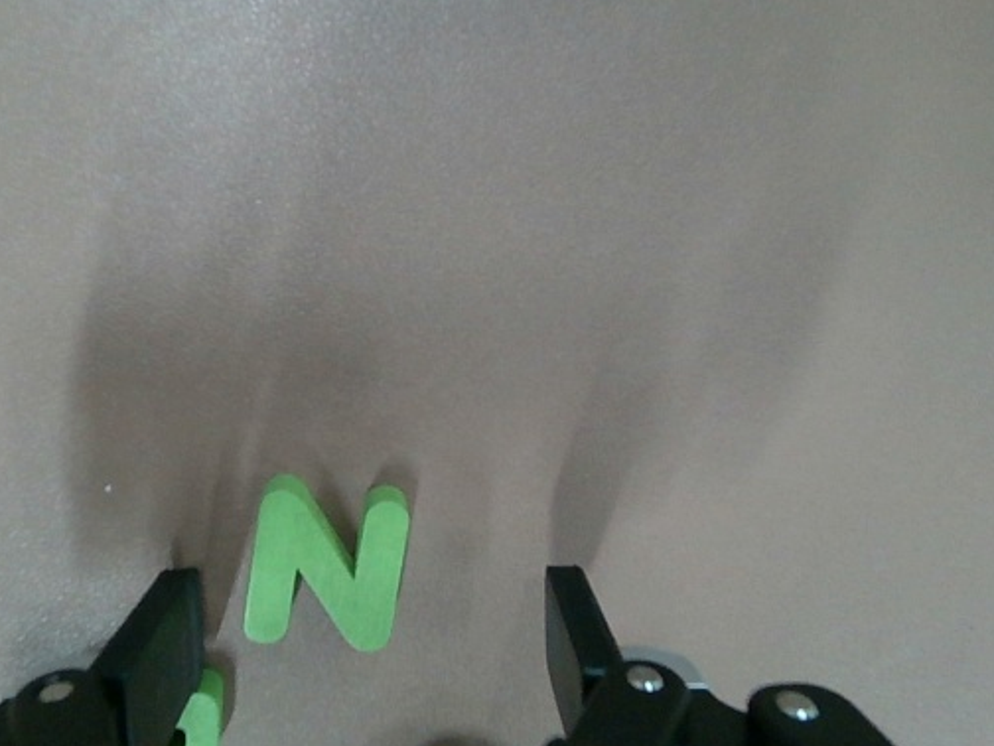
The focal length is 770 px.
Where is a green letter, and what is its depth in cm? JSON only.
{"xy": [296, 545], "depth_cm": 14.8}
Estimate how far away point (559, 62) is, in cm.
14.9
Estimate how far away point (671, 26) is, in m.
0.15
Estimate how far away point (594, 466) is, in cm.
16.2
